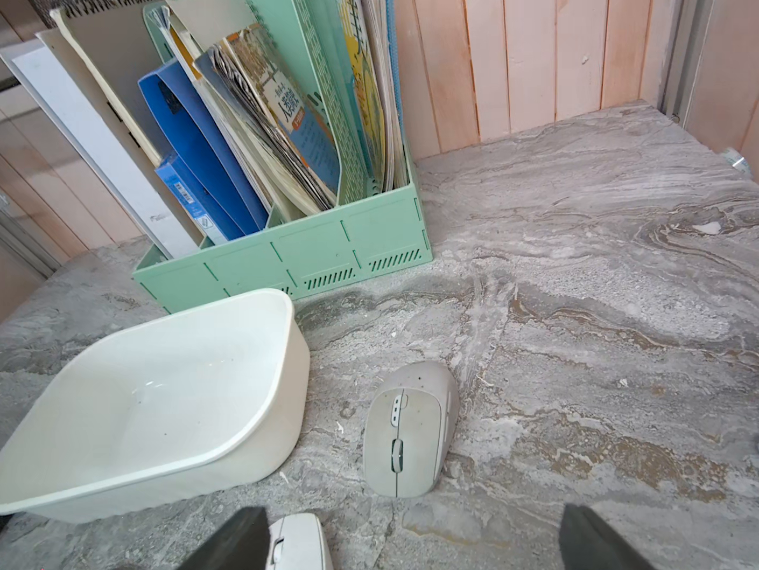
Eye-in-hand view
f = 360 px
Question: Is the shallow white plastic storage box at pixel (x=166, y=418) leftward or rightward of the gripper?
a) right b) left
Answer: b

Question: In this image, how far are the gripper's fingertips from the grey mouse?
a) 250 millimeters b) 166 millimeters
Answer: b

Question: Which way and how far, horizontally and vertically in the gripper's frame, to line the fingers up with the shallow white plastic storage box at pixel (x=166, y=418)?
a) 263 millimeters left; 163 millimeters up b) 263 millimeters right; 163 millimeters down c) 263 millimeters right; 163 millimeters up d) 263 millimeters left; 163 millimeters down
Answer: d

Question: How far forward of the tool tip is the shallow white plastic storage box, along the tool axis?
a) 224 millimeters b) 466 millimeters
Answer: a

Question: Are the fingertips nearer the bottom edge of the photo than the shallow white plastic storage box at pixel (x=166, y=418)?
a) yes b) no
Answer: a

